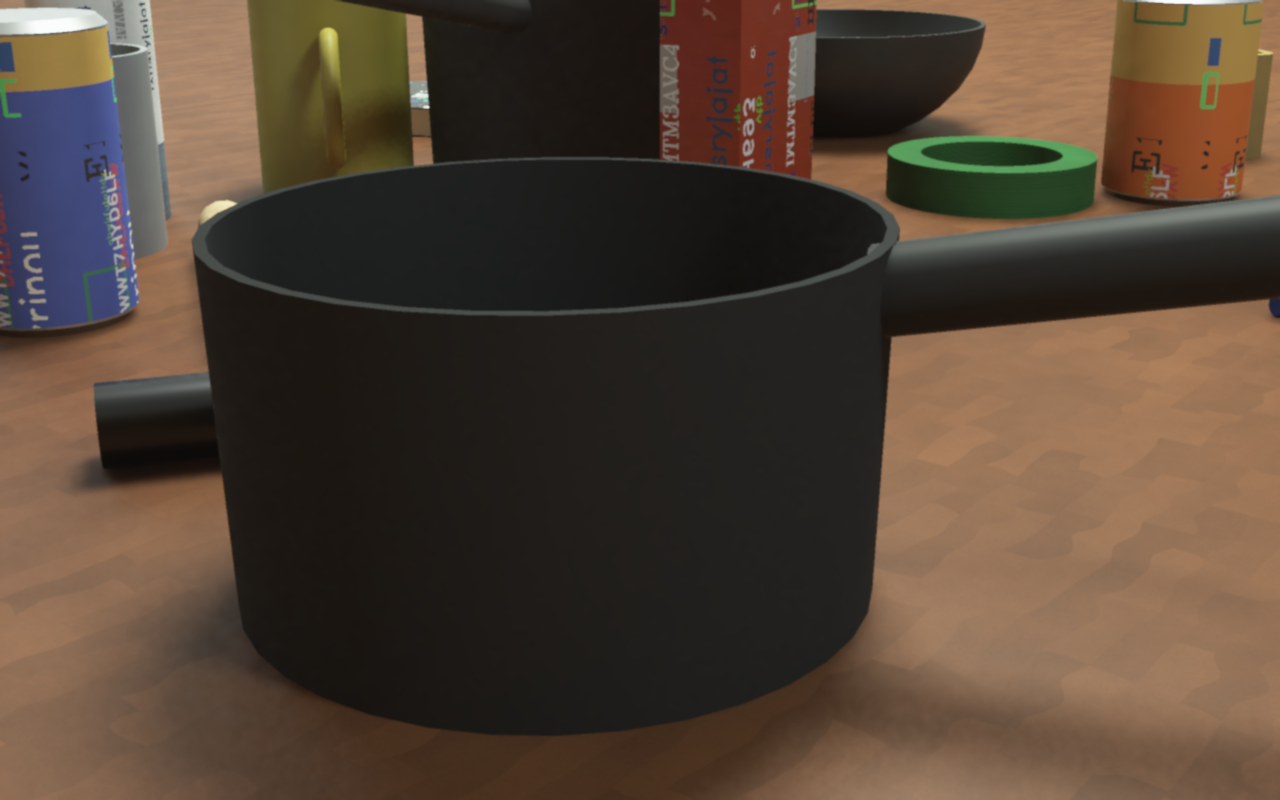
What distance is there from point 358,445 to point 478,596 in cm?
4.0

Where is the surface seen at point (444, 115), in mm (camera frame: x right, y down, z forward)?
(-107, -156, 868)

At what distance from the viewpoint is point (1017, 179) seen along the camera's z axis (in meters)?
0.813

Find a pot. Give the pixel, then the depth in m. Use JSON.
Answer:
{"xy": [602, 437], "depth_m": 0.319}

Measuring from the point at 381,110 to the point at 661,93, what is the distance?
0.203 m

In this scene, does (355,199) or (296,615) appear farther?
(355,199)

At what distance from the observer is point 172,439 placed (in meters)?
0.485

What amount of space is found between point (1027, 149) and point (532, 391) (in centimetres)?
64.0

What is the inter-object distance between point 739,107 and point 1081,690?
0.409m

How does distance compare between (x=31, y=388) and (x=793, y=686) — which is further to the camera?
(x=31, y=388)

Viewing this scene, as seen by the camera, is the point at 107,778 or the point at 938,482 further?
the point at 938,482

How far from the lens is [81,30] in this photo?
60.2 centimetres

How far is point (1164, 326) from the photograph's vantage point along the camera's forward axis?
2.076 feet

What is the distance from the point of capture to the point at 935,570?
1.376 feet

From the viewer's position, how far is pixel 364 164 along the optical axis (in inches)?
34.12

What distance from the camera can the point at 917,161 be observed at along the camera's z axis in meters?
0.843

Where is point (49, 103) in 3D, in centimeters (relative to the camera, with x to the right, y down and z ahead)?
(-22.3, -11.2, 59.9)

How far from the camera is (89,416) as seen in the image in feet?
1.767
